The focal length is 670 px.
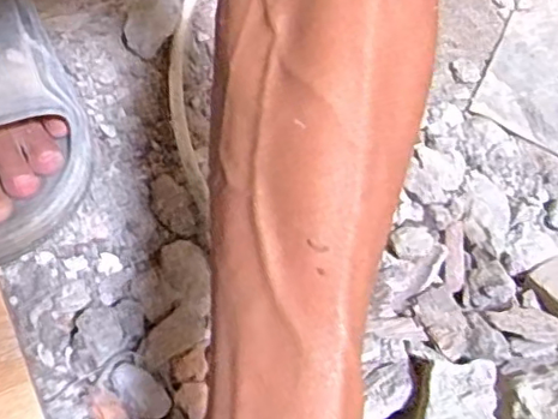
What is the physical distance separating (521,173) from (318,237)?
30.1 centimetres

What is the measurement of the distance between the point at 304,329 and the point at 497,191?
287 millimetres

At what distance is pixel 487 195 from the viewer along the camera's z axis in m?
0.446

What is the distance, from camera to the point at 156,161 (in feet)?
1.390

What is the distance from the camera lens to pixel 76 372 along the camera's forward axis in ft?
1.136

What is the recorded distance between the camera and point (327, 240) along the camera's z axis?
8.17 inches

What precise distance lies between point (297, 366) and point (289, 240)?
3.7 cm

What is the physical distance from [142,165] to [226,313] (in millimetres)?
223

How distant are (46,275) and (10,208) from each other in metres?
0.042

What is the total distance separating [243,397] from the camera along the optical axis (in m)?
0.210

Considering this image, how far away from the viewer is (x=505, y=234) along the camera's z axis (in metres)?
0.426

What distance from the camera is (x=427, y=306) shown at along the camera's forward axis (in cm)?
39.0

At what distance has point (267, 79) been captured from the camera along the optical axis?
8.74 inches

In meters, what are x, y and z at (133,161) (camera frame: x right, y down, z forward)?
(-0.093, -0.031, 0.425)

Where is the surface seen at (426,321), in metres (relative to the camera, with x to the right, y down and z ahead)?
(0.083, 0.062, 0.386)

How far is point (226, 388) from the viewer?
0.703 feet

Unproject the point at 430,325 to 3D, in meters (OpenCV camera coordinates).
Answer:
(0.085, 0.064, 0.385)
